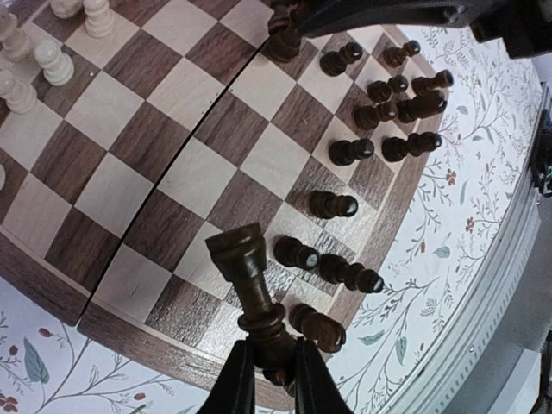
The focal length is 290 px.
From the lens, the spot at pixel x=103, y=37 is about 4.6 in away.
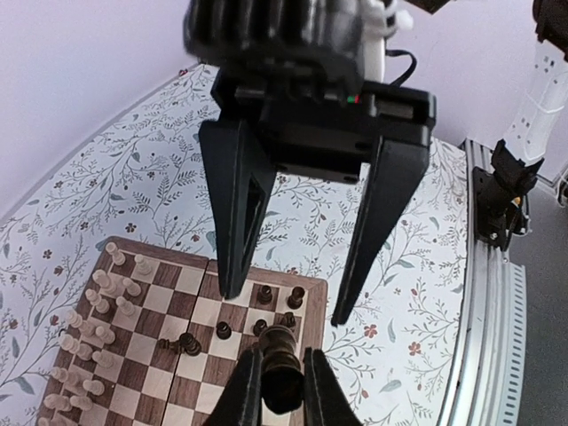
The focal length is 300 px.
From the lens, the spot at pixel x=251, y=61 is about 2.8 in away.
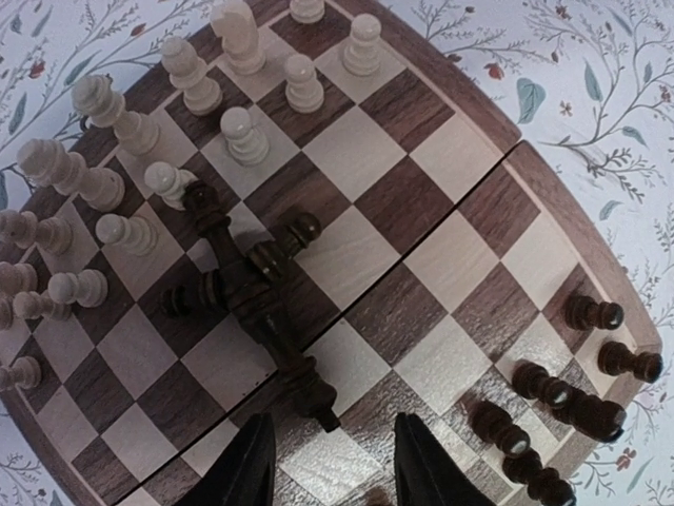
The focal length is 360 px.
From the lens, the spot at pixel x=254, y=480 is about 2.9 in away.
